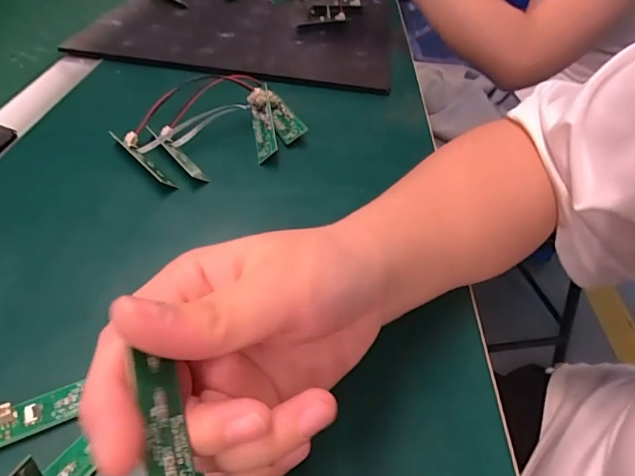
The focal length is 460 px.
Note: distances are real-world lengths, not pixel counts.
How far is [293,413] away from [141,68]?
44.7cm

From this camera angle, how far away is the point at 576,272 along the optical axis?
0.305 metres

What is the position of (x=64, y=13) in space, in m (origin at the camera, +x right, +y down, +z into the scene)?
(-0.568, -0.503, 1.013)

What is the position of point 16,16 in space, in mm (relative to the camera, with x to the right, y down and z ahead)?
(-677, -499, 1012)

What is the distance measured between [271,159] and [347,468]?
0.788 feet

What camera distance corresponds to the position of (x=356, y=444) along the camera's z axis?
21.3cm

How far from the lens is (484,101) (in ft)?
2.494

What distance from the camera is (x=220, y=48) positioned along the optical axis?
1.712 feet

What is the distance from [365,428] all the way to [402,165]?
0.229 metres

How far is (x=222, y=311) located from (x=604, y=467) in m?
0.265

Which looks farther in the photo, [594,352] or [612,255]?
[594,352]

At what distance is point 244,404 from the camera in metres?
0.133

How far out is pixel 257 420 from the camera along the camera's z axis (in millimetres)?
130

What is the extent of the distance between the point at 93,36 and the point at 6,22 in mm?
737

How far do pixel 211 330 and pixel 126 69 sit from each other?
434mm

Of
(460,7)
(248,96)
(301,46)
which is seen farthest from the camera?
(301,46)

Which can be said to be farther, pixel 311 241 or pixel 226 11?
pixel 226 11

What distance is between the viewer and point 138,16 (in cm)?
57.7

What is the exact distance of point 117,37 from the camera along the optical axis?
0.520m

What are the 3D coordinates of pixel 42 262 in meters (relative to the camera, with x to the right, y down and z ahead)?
(-0.170, 0.015, 0.278)

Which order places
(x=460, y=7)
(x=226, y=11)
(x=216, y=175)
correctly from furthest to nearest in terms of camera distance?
(x=226, y=11)
(x=460, y=7)
(x=216, y=175)

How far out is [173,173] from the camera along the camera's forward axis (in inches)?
13.41
